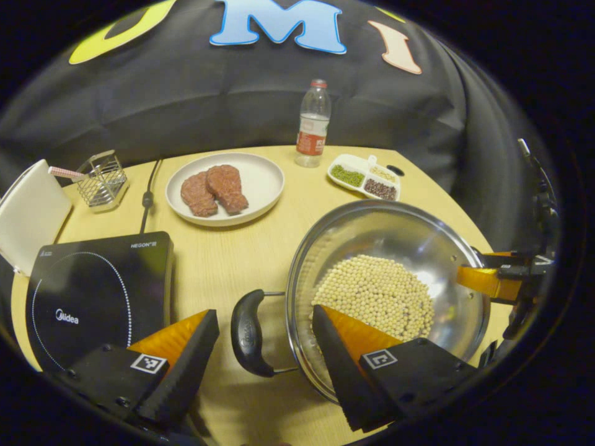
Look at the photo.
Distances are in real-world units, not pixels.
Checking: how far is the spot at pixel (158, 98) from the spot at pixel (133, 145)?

approx 16.6 centimeters

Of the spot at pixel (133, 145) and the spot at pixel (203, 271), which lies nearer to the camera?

That's the spot at pixel (203, 271).

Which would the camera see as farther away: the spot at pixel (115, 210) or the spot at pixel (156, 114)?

The spot at pixel (156, 114) is more distant.

